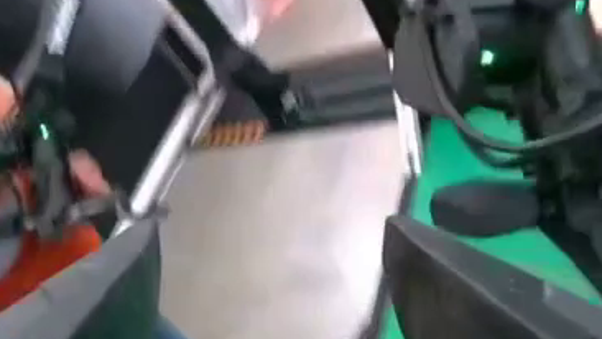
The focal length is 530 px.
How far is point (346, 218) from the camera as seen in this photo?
2064 millimetres

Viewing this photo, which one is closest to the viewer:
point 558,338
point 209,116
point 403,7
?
point 558,338

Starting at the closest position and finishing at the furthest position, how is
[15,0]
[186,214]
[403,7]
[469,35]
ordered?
[469,35]
[403,7]
[15,0]
[186,214]

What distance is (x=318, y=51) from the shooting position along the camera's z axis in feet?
9.71

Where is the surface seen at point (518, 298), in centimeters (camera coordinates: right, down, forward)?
(2.8, 1.7, 7.6)

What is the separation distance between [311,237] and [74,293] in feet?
6.66

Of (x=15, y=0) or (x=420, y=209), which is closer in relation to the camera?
(x=420, y=209)

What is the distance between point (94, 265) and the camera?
0.08 metres

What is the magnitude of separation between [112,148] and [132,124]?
0.650 feet

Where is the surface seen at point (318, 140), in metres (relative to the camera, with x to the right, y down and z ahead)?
(0.069, -0.131, 2.466)

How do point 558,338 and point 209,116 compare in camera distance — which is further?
point 209,116

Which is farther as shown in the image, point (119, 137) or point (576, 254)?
point (119, 137)

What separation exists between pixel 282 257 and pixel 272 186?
1.382 ft

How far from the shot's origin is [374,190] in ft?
6.86

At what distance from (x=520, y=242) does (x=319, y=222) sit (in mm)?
1527

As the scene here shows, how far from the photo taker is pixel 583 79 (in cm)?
33.3

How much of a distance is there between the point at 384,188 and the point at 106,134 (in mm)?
1442

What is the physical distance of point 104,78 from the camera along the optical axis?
2.63 m

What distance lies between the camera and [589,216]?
339 millimetres

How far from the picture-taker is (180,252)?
7.895 feet

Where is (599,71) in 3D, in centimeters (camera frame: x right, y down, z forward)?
(17.1, -5.7, 33.7)

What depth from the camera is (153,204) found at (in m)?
2.66

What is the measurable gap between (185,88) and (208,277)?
136.8cm
